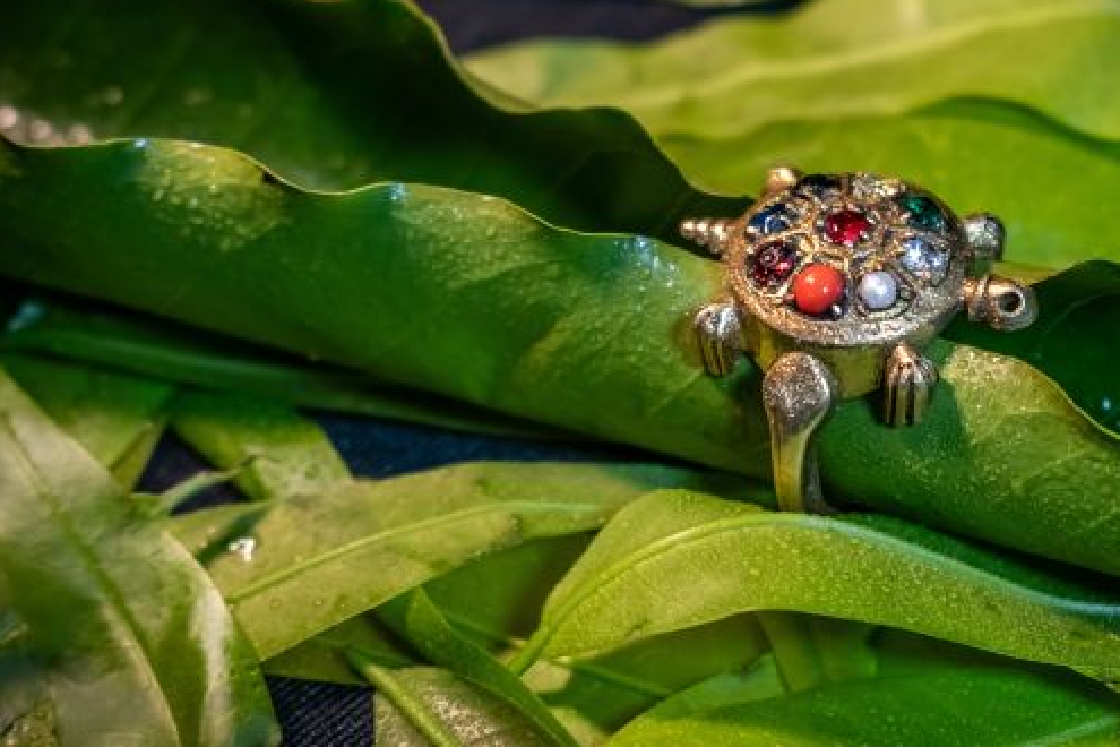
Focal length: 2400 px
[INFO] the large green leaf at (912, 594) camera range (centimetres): 14.6
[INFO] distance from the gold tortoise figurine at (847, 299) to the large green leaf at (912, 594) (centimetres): 1.9
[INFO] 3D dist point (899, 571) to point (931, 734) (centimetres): 1.0
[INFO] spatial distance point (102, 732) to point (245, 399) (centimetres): 3.3
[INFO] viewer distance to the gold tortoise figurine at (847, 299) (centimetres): 14.9
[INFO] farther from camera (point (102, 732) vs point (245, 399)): point (245, 399)
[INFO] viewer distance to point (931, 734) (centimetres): 14.4
